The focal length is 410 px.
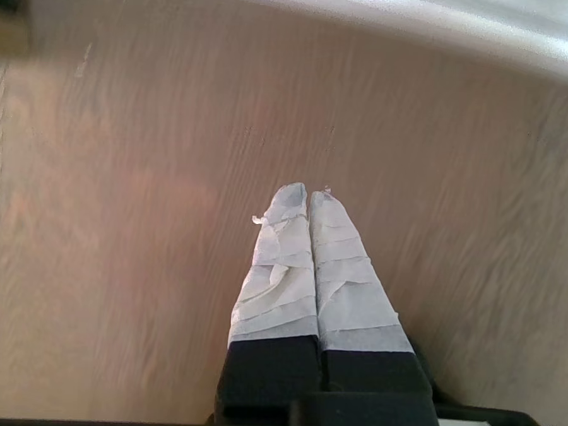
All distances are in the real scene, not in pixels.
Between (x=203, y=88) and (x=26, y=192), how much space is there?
0.866 ft

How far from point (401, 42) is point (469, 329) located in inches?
18.43

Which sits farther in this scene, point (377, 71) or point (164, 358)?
point (164, 358)

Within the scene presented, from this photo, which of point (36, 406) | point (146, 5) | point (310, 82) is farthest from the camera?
point (36, 406)

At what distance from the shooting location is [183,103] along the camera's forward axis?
520mm

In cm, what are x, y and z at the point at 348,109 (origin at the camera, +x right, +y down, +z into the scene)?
(8.6, -13.9, 55.9)

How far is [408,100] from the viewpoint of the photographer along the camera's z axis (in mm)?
570

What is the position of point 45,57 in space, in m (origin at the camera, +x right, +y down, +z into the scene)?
(-0.283, -0.184, 0.478)

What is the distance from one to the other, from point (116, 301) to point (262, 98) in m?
0.349

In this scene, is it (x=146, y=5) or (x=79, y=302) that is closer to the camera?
(x=146, y=5)

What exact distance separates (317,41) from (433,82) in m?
0.169

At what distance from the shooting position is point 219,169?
1.807 feet

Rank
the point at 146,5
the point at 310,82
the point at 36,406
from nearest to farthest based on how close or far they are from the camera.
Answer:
the point at 146,5, the point at 310,82, the point at 36,406

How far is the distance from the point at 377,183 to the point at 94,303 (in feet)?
1.434

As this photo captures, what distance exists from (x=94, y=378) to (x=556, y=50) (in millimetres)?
762

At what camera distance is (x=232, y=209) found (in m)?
0.569

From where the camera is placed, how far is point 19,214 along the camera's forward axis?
52.0 cm

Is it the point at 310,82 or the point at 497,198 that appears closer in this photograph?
the point at 310,82

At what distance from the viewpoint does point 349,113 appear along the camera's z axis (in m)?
0.561

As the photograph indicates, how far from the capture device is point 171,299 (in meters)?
0.590

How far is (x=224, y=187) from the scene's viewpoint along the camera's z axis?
0.559m

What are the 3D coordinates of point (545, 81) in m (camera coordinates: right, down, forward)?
(0.366, -0.184, 0.595)

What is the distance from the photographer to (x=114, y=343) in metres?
0.595
